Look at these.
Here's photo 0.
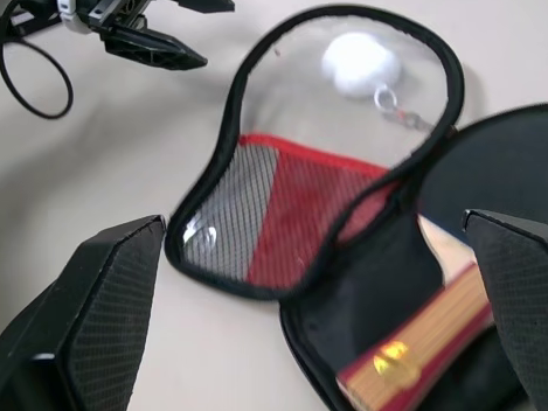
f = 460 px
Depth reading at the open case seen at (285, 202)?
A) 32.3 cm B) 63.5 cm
A) 32.3 cm
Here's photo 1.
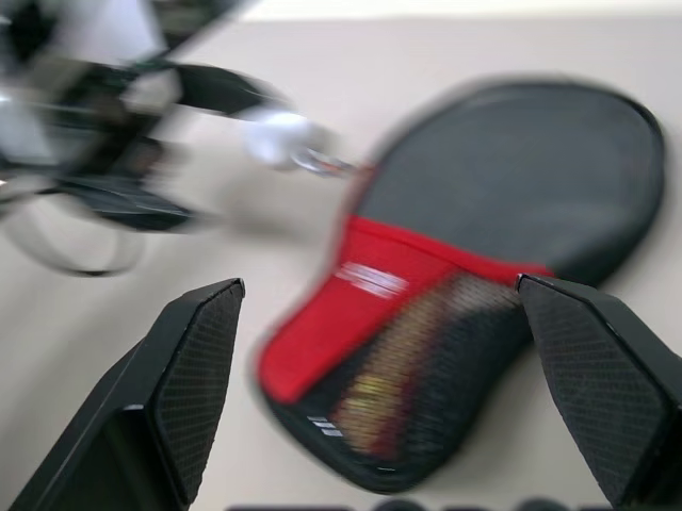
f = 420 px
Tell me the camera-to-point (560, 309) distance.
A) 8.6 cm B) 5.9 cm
A) 8.6 cm
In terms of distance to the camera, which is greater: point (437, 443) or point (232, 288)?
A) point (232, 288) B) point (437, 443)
B) point (437, 443)
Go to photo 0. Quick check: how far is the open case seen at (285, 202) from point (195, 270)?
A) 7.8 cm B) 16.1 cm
A) 7.8 cm
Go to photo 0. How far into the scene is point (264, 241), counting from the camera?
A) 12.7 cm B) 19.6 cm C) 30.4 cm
C) 30.4 cm
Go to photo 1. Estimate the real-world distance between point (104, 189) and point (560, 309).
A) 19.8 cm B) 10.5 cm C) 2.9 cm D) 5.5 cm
A) 19.8 cm
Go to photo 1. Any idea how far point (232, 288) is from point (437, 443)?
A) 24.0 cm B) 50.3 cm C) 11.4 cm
C) 11.4 cm
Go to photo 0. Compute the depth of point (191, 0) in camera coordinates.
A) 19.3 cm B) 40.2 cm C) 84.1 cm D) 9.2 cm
B) 40.2 cm
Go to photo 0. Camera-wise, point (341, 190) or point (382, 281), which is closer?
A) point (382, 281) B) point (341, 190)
A) point (382, 281)
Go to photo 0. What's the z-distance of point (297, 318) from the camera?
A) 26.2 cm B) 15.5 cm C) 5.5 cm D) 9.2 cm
A) 26.2 cm
